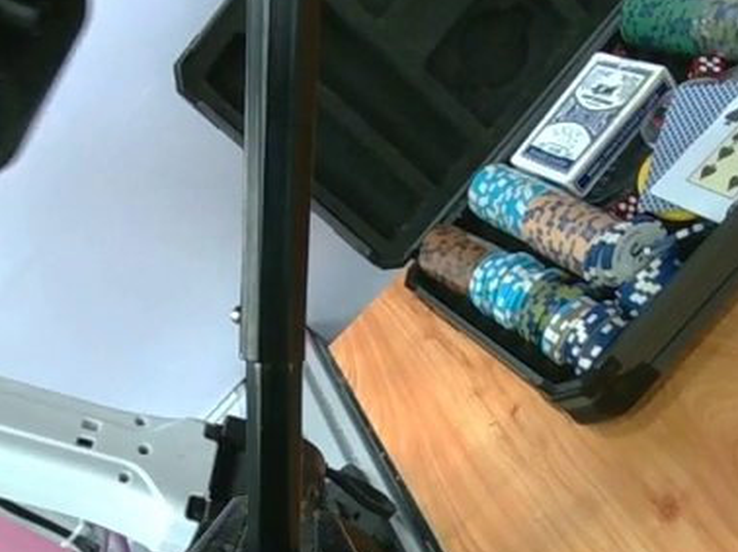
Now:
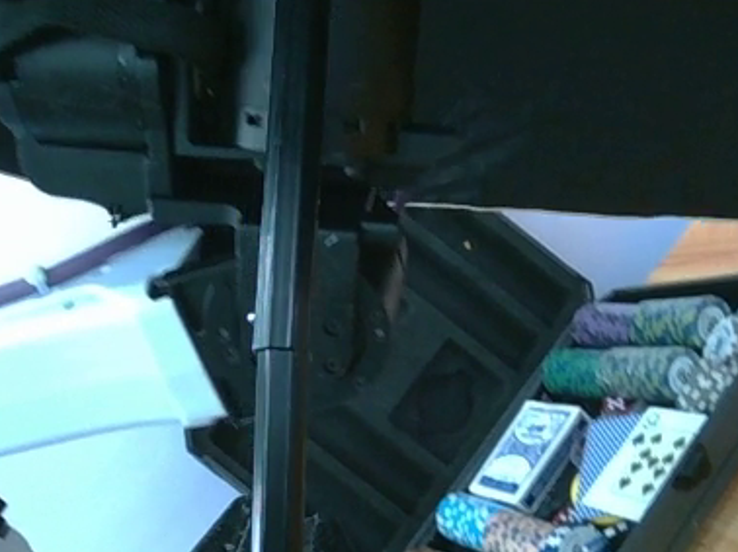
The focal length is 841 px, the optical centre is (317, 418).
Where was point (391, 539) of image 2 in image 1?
[413, 212]
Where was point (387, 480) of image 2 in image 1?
[414, 140]
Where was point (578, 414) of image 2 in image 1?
[661, 75]
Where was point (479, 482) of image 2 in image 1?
[524, 153]
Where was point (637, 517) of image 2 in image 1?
[718, 218]
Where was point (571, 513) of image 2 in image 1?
[632, 203]
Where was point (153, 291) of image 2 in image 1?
out of view
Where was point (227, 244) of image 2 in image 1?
out of view
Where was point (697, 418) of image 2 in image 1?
out of view
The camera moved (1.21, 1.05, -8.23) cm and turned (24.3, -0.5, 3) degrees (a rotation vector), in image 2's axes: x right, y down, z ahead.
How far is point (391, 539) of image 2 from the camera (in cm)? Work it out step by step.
Same point in image 1: (413, 212)
Lens distortion: small
Corrected for the turn = (413, 212) rotated by (-24.3, 0.5, -3) degrees = (418, 569)
Shift in y = 569 − 539 = 30 px
Pixels from centre = 569 − 418 = 151 px
Depth = (focal length × move down − pixels from centre × move ahead) / shift = (841 × 1.05 − 151 × (-8.23)) / 30 = (883.05 − (-1242.73)) / 30 = 2125.78 / 30 = 70.9 cm
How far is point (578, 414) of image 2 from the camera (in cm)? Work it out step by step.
Same point in image 1: (661, 75)
Lens distortion: small
Corrected for the turn = (661, 75) rotated by (-24.3, 0.5, -3) degrees = (635, 432)
Shift in x = 635 − 578 = 57 px
Pixels from centre = 635 − 317 = 318 px
Depth = (focal length × move right − pixels from centre × move ahead) / shift = (841 × 1.21 − 318 × (-8.23)) / 57 = (1017.61 − (-2617.14)) / 57 = 3634.75 / 57 = 63.8 cm
